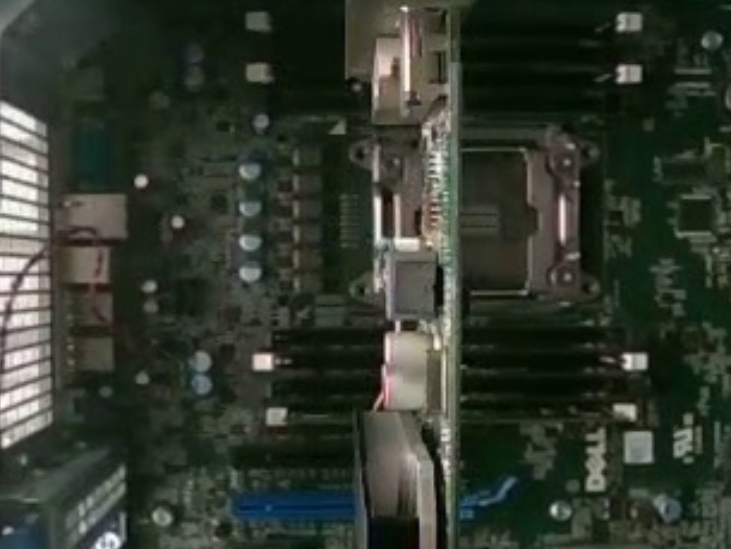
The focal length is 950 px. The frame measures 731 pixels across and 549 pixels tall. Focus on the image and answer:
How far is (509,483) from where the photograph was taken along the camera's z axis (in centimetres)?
38.0

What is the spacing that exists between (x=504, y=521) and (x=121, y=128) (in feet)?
0.742

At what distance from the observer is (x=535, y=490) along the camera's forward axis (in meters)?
0.391

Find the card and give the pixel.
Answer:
[411, 504]

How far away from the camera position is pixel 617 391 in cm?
38.5

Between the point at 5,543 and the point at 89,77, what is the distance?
178mm

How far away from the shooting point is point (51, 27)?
0.957ft

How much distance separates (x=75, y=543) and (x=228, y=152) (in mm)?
165

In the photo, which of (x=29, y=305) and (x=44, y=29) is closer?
(x=44, y=29)

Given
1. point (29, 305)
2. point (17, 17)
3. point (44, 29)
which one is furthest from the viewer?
point (29, 305)

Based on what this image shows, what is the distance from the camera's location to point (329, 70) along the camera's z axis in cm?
38.8

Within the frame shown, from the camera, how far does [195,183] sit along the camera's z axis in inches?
15.24

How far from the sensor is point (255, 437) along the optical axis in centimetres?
38.7

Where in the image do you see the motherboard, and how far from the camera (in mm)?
(674, 238), 393 mm

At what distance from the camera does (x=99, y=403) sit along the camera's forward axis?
1.224 feet

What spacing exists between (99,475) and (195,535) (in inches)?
2.57

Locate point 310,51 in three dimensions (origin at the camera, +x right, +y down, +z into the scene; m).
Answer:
(-0.022, -0.091, 0.386)

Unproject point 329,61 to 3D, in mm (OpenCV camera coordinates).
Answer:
(-15, -87, 388)

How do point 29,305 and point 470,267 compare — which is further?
point 470,267
